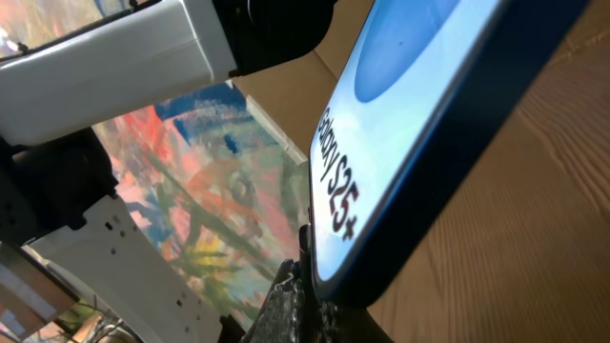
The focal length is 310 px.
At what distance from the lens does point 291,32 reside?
171 mm

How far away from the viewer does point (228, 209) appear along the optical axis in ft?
3.464

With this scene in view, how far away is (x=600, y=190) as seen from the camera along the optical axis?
0.341 m

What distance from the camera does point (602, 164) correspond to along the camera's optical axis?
1.188ft

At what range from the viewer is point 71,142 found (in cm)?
26.1

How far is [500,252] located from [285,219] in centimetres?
71.1

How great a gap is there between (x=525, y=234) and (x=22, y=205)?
489 mm

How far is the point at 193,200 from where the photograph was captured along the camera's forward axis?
1.077m

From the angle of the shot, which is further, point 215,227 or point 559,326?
point 215,227

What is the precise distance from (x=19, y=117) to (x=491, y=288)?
454 millimetres

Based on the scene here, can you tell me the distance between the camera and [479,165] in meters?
0.511

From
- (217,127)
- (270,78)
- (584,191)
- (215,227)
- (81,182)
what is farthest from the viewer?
(215,227)

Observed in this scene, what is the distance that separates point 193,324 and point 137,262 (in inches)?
3.50

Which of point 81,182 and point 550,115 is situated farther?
point 550,115

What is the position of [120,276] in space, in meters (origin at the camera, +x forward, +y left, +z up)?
(0.278, 0.164, -0.097)

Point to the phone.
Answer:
[410, 114]

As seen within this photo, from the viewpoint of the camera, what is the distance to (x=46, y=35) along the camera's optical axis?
2.824ft

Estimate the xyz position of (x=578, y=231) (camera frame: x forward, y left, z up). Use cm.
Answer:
(32.4, -29.2, -6.5)
